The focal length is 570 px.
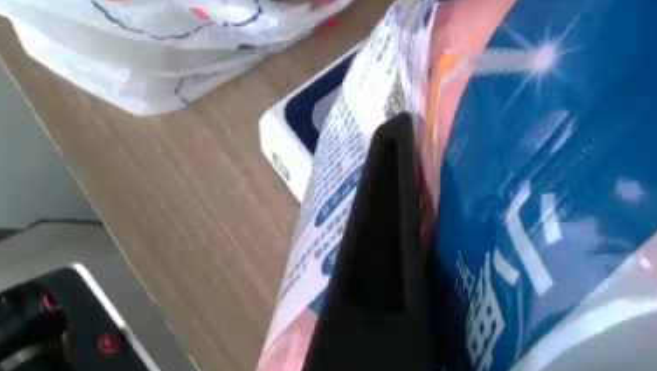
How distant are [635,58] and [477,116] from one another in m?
0.022

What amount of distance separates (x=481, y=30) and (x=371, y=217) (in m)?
0.035

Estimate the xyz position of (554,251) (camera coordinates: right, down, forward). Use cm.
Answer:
(2.7, 0.8, 6.6)

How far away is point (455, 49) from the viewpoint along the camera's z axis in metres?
0.084

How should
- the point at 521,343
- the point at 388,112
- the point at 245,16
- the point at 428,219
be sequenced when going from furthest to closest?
the point at 245,16
the point at 388,112
the point at 428,219
the point at 521,343

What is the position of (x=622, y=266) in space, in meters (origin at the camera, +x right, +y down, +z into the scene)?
(0.032, 0.009, 0.059)

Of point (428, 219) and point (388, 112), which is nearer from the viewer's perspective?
point (428, 219)

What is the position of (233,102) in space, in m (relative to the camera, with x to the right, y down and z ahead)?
(-0.064, -0.058, 0.402)

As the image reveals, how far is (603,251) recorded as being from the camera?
61 mm

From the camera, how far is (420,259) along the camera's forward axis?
8.6cm

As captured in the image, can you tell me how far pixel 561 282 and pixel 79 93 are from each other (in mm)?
384

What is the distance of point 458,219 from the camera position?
8.0cm

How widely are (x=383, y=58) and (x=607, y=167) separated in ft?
0.268

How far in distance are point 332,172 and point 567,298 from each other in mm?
84

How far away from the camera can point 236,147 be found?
38.9 centimetres

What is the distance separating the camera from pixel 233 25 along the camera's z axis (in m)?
0.351

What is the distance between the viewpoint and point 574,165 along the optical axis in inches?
2.50

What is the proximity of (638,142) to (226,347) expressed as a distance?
31.9cm

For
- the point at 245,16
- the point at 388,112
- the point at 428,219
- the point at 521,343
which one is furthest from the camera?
the point at 245,16

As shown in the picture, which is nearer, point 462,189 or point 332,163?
point 462,189

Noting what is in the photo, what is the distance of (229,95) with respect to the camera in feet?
1.323

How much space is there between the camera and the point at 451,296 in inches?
3.23

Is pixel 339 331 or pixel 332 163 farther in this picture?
pixel 332 163
